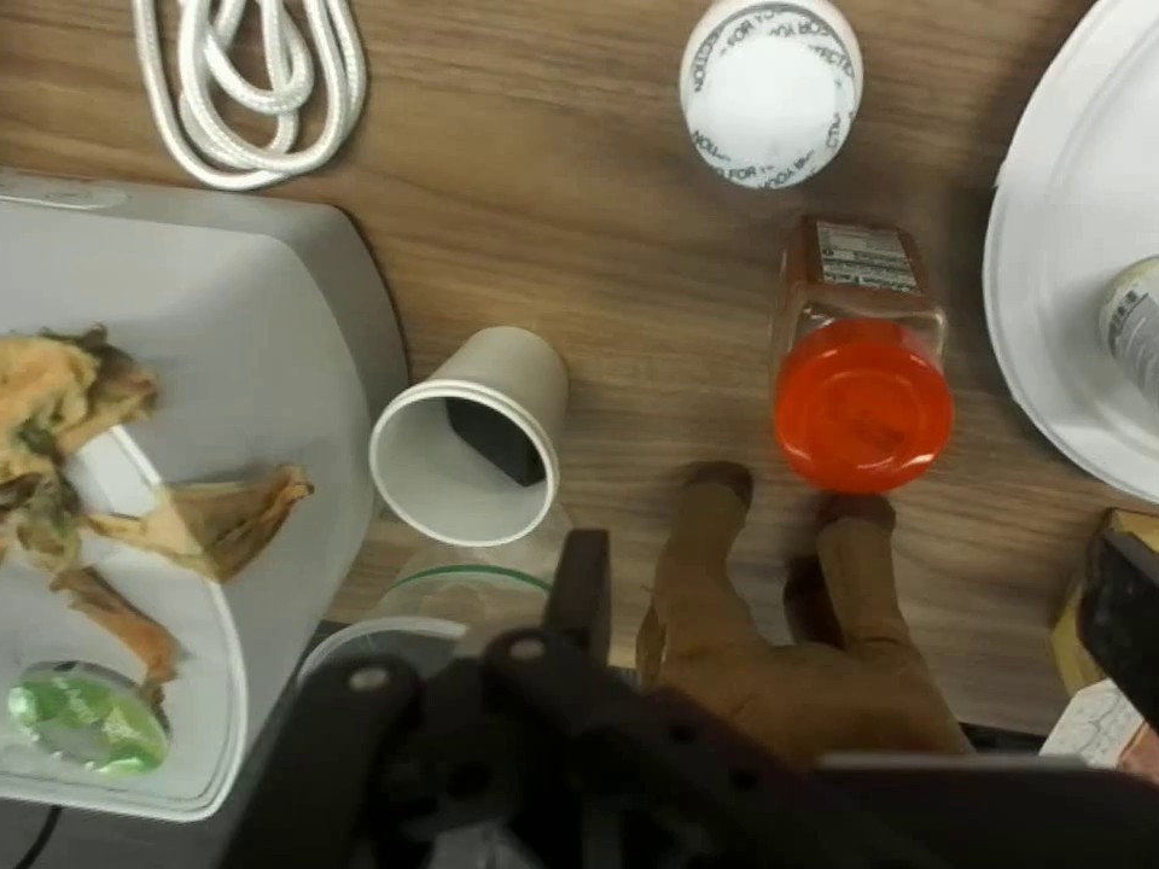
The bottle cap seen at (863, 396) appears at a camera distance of 21.5 cm.
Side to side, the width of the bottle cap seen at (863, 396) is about 4.3 cm.
